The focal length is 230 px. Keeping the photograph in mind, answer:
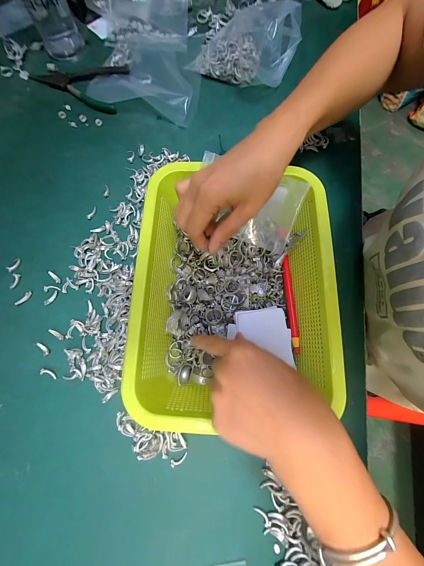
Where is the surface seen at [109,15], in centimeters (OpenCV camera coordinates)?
(-18.8, -49.0, 42.5)

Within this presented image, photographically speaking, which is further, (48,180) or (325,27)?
(325,27)

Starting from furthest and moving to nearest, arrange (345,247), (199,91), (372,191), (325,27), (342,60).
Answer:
(372,191), (325,27), (199,91), (345,247), (342,60)

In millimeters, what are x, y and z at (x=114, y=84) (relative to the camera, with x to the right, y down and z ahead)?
(-159, -325, 381)

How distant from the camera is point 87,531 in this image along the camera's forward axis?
0.240 meters

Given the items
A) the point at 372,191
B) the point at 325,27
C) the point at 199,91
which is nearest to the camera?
the point at 199,91

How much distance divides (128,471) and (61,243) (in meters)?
0.294

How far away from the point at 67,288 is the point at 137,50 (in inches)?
16.71

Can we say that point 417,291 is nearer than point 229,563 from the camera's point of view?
Yes

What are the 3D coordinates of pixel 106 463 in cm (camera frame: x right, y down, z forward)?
(-11.8, 20.1, 25.9)

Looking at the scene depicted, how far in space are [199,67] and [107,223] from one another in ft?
1.070

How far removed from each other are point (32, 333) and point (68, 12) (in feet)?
1.690

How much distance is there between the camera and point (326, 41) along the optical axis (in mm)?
438

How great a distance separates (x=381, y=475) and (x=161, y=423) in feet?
3.718

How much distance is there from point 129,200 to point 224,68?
11.13 inches

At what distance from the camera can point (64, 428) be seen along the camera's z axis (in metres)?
0.265

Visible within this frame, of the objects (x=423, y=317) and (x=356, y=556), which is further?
(x=423, y=317)

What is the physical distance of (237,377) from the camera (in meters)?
0.167

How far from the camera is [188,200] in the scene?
208 mm

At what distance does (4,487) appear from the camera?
245 mm

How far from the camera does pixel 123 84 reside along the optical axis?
38.2 centimetres

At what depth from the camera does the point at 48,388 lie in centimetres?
27.3

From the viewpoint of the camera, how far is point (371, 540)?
5.33 inches
